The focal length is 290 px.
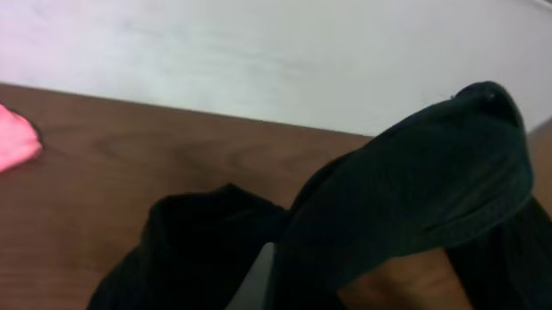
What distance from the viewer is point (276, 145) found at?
57.0cm

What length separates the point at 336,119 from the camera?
0.625 meters

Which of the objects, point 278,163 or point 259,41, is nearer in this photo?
point 259,41

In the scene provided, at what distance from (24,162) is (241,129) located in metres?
0.324

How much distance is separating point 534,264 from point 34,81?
86.8 centimetres

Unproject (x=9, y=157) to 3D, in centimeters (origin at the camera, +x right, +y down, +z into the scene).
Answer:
(-34.0, 0.3, 37.2)

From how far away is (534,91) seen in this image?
64.7 centimetres

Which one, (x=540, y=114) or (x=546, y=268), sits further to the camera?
(x=540, y=114)

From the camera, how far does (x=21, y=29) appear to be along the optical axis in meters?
0.389

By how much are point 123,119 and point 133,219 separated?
182mm

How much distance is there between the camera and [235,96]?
0.535 m

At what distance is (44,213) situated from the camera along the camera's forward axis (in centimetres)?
35.8

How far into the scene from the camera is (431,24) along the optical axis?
47.2 centimetres

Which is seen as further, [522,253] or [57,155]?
[522,253]

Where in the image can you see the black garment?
(411,189)

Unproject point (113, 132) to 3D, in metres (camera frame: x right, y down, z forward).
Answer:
(-0.257, -0.035, 0.461)

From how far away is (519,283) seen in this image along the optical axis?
1.524ft

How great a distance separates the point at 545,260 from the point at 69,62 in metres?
0.842
